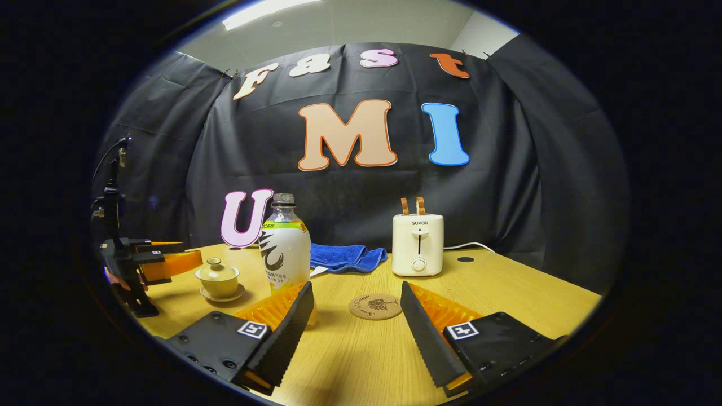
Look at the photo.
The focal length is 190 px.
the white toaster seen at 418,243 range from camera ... 0.40 m
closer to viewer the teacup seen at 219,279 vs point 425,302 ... Point 425,302
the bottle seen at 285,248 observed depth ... 0.18 m
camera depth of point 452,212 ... 0.60 m
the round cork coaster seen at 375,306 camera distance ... 0.27 m
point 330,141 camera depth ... 0.67 m
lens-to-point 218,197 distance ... 0.66 m
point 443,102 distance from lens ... 0.59 m
